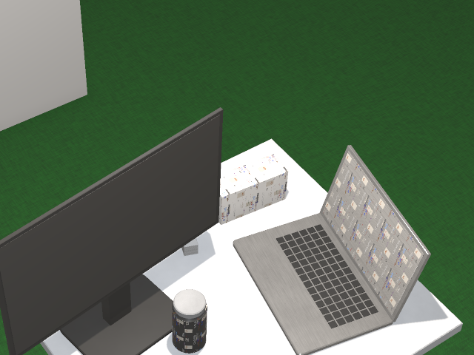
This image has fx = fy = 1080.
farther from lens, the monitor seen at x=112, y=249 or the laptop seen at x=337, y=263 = the laptop
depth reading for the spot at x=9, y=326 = 6 ft
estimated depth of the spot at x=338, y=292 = 7 ft
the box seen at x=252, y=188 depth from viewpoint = 8 ft
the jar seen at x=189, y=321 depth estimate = 7 ft
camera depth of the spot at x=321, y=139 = 12 ft
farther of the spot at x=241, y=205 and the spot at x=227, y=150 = the spot at x=227, y=150
